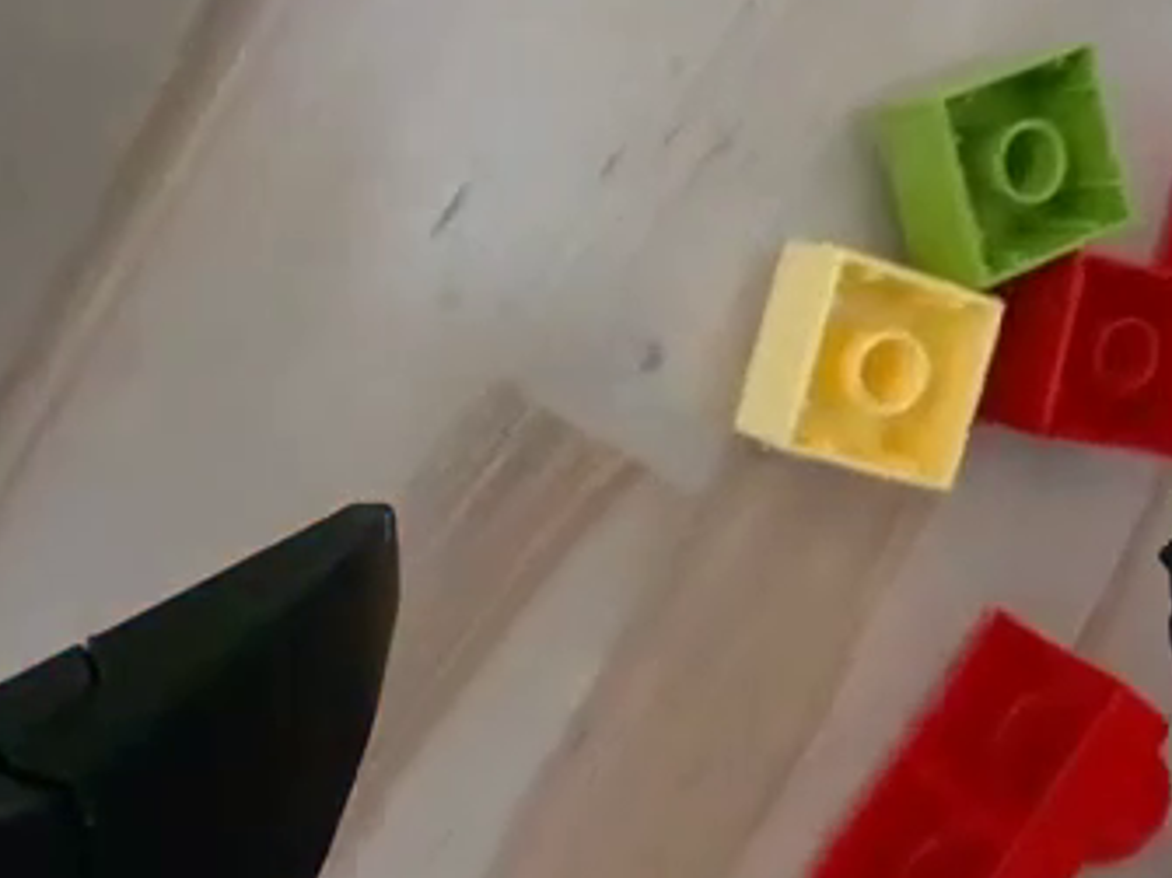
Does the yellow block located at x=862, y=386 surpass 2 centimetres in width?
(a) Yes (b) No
a
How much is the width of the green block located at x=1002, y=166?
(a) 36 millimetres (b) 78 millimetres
a
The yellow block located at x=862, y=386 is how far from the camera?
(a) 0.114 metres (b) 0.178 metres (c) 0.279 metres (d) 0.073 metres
b
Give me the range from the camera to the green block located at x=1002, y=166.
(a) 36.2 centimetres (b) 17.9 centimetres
b
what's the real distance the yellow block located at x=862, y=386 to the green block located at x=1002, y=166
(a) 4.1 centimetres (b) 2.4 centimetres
a
